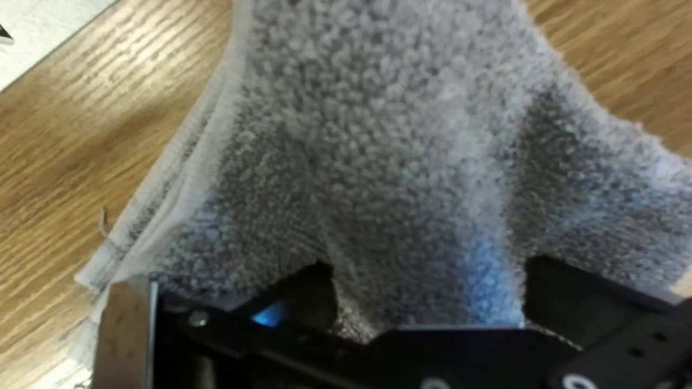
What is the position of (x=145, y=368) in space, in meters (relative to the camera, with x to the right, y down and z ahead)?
(-0.041, 0.035, 0.081)

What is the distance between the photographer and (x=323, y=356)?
0.087 metres

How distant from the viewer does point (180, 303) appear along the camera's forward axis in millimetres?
103

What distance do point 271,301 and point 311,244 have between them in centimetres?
2.5

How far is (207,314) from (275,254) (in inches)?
1.29

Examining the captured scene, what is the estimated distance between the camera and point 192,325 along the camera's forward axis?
0.309 ft

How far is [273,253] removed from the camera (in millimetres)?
128

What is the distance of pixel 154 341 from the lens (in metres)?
0.088

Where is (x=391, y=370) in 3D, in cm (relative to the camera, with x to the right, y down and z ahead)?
(0.9, 3.4, 7.6)

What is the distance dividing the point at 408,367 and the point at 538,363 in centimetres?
3.3

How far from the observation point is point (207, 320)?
0.096 m

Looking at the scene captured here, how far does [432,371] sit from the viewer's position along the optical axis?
0.075m

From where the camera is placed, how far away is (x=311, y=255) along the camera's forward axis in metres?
0.130

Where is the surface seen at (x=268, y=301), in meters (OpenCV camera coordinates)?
(-0.021, 0.029, 0.109)

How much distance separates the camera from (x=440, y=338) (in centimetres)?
9.5
